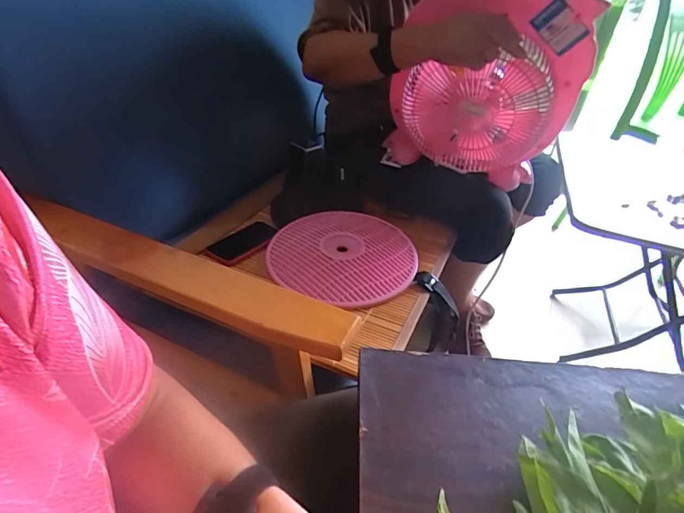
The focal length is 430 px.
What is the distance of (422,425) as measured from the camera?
1.226 feet

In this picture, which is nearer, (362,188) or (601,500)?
(601,500)

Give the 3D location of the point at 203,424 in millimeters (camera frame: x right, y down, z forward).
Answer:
(-101, 123, 313)

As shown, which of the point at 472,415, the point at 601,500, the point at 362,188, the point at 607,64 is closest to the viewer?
the point at 601,500

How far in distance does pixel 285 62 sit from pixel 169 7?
377 mm

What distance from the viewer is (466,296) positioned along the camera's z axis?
1.012m

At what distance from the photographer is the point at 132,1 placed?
111.1cm

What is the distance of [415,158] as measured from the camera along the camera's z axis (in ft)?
3.069

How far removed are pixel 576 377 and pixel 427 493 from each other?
21.4 cm

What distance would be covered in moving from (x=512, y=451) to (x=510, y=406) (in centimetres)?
5.1

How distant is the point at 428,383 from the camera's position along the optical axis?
1.361ft

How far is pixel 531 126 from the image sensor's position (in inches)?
31.61

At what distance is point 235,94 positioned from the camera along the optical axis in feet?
3.528

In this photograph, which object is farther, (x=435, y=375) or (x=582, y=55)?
(x=582, y=55)

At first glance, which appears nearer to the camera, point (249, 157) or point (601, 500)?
point (601, 500)

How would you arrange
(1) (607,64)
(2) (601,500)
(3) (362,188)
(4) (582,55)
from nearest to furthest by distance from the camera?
(2) (601,500) < (4) (582,55) < (3) (362,188) < (1) (607,64)

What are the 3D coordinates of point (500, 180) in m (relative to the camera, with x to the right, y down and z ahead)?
(0.336, -0.161, 0.907)

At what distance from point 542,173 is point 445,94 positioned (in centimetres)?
44.3

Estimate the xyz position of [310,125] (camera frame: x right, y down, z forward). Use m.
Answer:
(-0.082, -0.344, 1.126)

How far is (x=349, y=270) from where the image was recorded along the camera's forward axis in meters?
0.711

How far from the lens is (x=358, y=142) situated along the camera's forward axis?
1020mm

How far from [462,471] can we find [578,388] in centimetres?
16.7

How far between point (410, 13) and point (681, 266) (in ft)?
3.143
